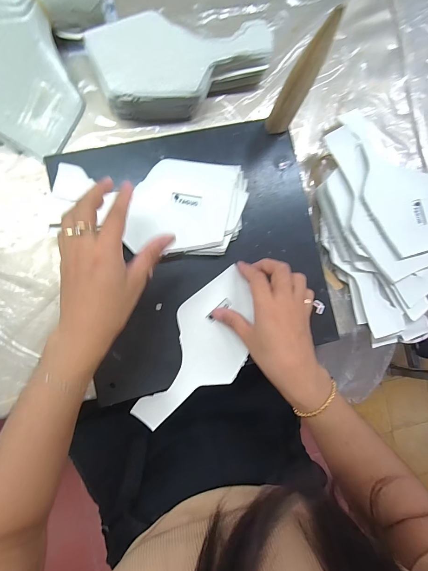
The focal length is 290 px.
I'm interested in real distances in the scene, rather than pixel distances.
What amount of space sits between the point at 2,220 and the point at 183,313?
0.812 ft

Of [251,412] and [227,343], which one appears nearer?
[227,343]

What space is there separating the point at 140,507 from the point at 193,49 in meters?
0.549

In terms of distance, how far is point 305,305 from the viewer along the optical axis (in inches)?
12.81

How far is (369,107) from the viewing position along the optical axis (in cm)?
41.7

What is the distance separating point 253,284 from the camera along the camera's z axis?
0.316 metres

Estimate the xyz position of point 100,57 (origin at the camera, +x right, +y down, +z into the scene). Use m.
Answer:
(-0.128, -0.256, 0.325)

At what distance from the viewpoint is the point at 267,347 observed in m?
0.293

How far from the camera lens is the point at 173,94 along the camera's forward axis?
341 mm

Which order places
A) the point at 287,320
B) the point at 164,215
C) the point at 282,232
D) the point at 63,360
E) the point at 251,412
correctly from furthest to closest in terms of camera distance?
the point at 251,412 → the point at 282,232 → the point at 164,215 → the point at 287,320 → the point at 63,360

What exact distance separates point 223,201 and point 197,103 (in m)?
0.133

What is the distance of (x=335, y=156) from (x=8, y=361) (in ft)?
1.543

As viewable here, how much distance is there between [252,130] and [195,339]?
0.898 feet

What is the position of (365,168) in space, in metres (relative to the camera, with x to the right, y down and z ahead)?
(0.193, -0.148, 0.371)

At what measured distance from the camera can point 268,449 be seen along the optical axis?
1.307ft

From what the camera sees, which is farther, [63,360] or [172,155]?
[172,155]

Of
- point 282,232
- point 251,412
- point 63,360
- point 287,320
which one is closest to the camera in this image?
point 63,360

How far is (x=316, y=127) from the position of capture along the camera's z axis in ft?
1.324

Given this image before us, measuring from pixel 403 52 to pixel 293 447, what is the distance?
59.6 centimetres

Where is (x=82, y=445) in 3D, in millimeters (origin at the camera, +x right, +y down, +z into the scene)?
(-207, 252, 440)

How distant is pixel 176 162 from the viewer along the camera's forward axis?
336 mm

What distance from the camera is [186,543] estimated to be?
0.702 ft

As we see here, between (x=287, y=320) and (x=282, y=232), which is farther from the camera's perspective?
(x=282, y=232)
